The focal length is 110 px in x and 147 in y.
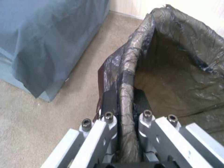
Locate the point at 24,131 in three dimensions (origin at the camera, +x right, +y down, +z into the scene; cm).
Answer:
(-35.0, 13.7, 45.7)

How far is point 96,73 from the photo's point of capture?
2.014 feet

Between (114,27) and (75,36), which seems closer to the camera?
(75,36)

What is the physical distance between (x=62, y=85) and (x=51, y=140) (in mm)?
208

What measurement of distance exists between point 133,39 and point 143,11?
878 millimetres

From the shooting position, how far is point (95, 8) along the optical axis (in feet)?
1.86

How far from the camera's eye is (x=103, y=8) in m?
0.69

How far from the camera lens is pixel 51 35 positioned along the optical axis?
35.2 cm

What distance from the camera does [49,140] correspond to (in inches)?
17.66

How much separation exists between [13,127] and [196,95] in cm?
61.4

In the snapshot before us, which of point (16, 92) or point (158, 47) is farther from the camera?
point (16, 92)

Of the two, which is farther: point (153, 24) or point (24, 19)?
point (24, 19)

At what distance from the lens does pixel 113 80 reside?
15.4cm

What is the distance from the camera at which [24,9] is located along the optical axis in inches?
12.57

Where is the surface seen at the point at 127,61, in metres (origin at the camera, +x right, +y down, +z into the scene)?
(0.018, -0.020, 0.126)

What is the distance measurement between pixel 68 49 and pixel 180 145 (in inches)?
17.48

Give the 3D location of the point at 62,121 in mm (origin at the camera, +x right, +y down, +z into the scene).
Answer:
(-210, 115, 490)

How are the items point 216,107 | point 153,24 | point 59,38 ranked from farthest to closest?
1. point 59,38
2. point 216,107
3. point 153,24

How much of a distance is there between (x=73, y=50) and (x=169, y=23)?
0.40 metres

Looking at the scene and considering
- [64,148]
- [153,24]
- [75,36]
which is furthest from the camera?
[75,36]

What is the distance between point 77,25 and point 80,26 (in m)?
0.02

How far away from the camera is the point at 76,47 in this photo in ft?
1.59

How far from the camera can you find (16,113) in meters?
0.49
